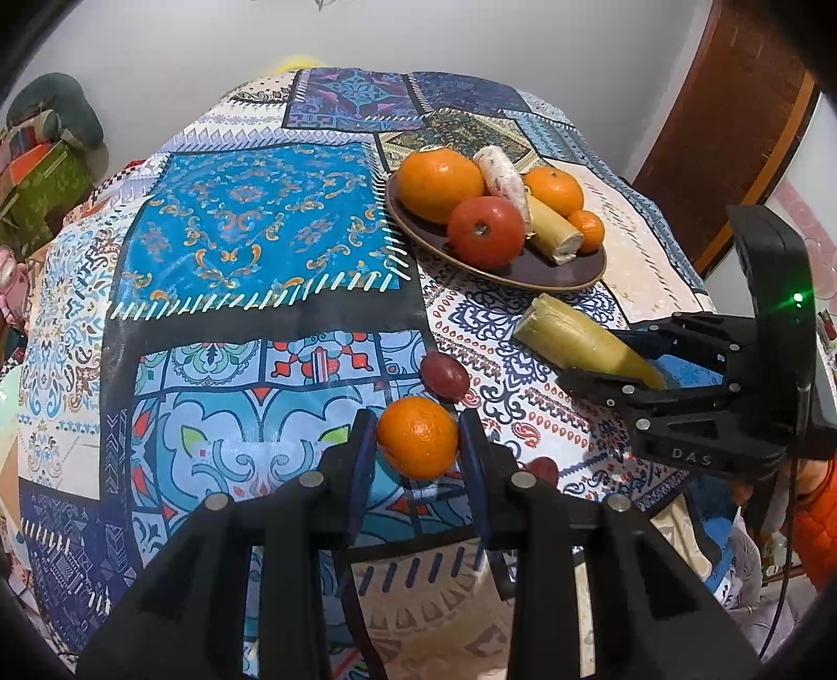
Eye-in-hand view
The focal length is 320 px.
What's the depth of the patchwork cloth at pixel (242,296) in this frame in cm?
It's about 18.1 centimetres away.
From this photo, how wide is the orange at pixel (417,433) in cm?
I'd estimate 3.2 centimetres.
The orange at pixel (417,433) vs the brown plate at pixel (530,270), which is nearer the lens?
The orange is closer.
